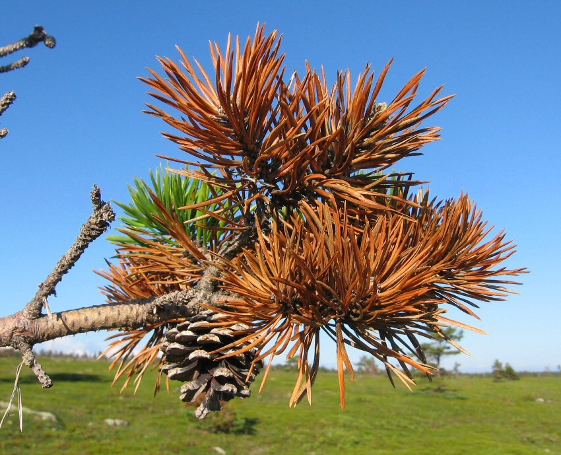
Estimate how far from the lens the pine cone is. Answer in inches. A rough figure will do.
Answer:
12 inches.
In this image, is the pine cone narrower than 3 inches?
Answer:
Yes.
